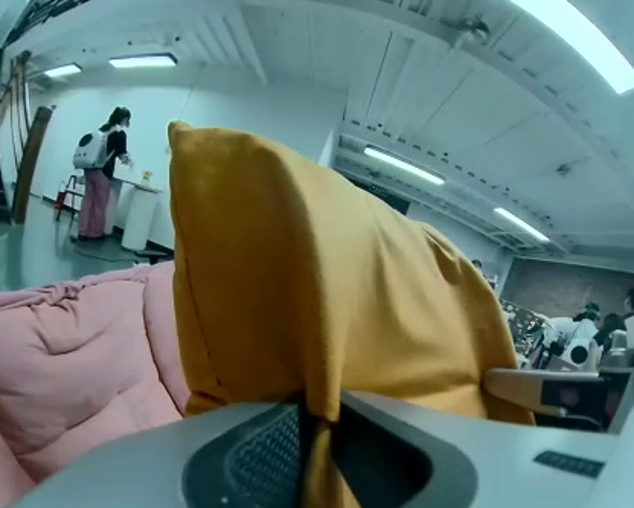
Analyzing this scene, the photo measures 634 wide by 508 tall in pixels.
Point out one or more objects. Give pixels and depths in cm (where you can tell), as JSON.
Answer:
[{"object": "orange fabric", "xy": [311, 334], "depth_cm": 8.6}, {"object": "pink seat", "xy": [23, 365]}]

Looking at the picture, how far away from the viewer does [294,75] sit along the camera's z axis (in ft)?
8.048

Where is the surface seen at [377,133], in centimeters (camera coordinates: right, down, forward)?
(85.5, -173.7, 310.9)

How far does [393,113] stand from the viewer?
2.581m

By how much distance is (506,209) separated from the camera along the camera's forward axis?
9.725 ft

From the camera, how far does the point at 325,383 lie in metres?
0.079

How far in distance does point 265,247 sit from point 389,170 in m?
4.441

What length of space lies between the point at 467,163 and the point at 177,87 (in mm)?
4103

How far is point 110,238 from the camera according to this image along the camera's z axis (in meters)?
2.216

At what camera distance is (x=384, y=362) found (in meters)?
0.110

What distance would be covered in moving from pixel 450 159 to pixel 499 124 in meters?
1.151

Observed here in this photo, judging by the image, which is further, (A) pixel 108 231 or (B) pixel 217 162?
(A) pixel 108 231

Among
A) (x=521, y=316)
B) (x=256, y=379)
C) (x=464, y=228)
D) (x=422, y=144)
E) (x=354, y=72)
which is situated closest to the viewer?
(x=256, y=379)

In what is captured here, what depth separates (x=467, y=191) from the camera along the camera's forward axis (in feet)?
11.823

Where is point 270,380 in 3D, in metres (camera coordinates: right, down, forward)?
(-0.020, 0.055, 0.090)

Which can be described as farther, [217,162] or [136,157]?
[136,157]

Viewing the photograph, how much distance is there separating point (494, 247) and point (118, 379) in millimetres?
5873

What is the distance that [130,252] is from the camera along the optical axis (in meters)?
2.104
